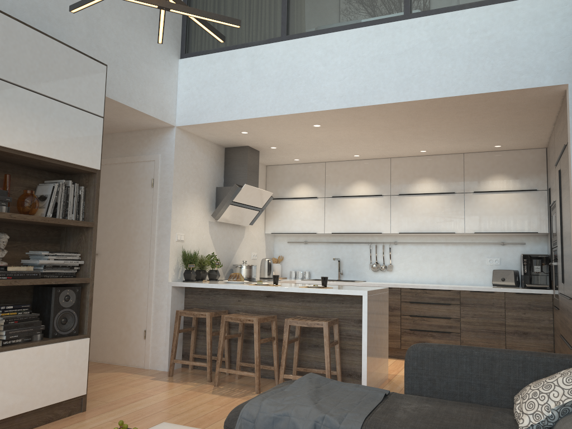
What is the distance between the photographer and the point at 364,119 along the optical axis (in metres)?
4.58

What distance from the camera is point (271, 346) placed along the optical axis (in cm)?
456

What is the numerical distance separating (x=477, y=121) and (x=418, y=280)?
2351 millimetres

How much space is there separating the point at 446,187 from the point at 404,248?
0.97m

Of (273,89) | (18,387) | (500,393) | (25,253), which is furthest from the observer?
(273,89)

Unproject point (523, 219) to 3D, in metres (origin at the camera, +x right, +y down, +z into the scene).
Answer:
(2.64, 0.06, 5.50)

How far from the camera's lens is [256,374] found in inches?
159

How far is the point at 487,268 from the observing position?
5.90 meters

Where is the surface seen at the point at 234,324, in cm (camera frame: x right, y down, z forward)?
(-49, 105, 474)

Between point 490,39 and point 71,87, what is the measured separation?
312 centimetres

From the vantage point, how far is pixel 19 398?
9.69 ft

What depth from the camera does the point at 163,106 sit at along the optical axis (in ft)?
15.8

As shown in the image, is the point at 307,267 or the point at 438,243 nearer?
the point at 438,243

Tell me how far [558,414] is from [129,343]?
158 inches

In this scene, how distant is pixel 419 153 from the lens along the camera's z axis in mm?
5901

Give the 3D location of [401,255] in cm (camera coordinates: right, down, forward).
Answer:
(148, 52, 632)

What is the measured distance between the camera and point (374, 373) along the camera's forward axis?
419cm

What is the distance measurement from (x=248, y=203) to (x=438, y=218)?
2260mm

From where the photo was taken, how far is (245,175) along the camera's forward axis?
5705 millimetres

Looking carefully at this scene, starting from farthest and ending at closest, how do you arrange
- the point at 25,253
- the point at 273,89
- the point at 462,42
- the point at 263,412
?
1. the point at 273,89
2. the point at 462,42
3. the point at 25,253
4. the point at 263,412

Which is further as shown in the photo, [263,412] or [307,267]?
[307,267]

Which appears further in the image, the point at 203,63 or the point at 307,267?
the point at 307,267

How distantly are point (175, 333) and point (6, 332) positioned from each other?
1793 millimetres
